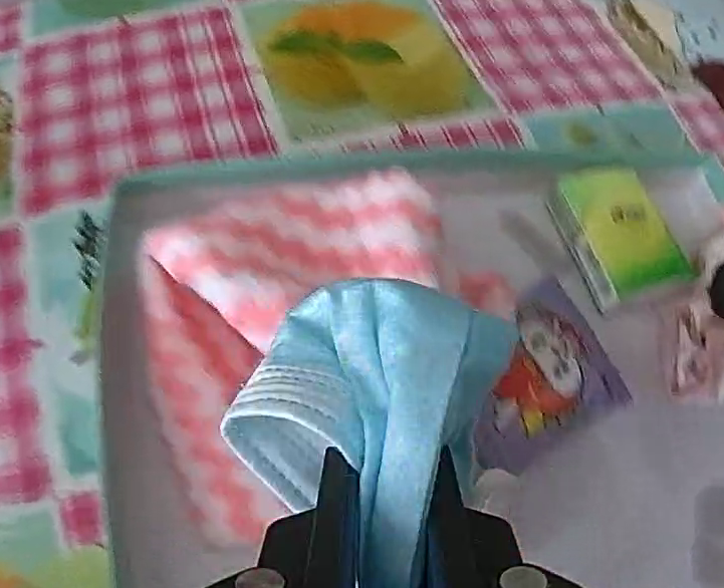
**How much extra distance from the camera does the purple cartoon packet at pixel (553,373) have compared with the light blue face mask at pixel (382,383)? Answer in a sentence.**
The camera's distance to the purple cartoon packet at pixel (553,373) is greater than its distance to the light blue face mask at pixel (382,383) by 0.095 m.

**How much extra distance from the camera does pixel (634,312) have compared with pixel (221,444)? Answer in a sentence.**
The camera's distance to pixel (634,312) is greater than its distance to pixel (221,444) by 0.063 m.

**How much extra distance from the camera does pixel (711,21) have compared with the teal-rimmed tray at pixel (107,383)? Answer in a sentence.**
The camera's distance to pixel (711,21) is greater than its distance to the teal-rimmed tray at pixel (107,383) by 0.213 m.

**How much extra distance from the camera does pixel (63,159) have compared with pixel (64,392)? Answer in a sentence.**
The camera's distance to pixel (63,159) is greater than its distance to pixel (64,392) by 0.051 m.

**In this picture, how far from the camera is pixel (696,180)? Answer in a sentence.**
The estimated depth of pixel (696,180) from the camera is 0.292 m.

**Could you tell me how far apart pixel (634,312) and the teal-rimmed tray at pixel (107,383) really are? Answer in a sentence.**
The estimated distance from the teal-rimmed tray at pixel (107,383) to pixel (634,312) is 0.217 m.

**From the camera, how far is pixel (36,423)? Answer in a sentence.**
Pixel (36,423) is at a depth of 0.204 m.

